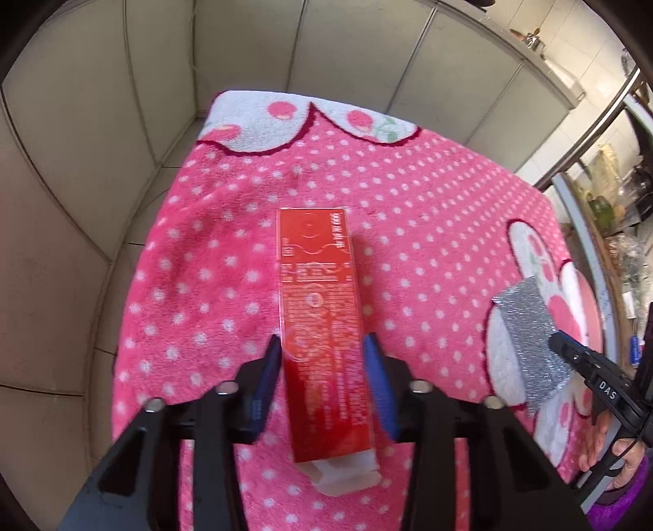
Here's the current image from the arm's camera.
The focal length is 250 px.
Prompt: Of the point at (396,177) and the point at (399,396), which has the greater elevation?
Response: The point at (399,396).

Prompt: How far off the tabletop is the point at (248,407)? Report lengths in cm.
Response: Around 5.4 centimetres.

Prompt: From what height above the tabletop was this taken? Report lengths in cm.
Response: Around 14.0 centimetres.

